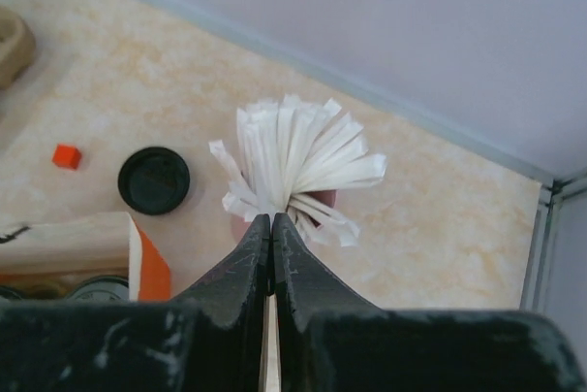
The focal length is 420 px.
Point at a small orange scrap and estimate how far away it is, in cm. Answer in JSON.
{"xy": [68, 154], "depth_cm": 54.6}
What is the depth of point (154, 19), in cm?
67.6
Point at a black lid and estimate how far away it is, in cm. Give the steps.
Location: (154, 176)
Edges: (118, 180), (189, 180)
Span in the image = 189 - 118 = 71 px
Actual span ≈ 9.2 cm
Depth = focal length · actual span / span in the image = 420 · 9.2 / 71 = 54.4 cm
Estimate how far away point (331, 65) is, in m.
0.680
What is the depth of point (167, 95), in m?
0.628
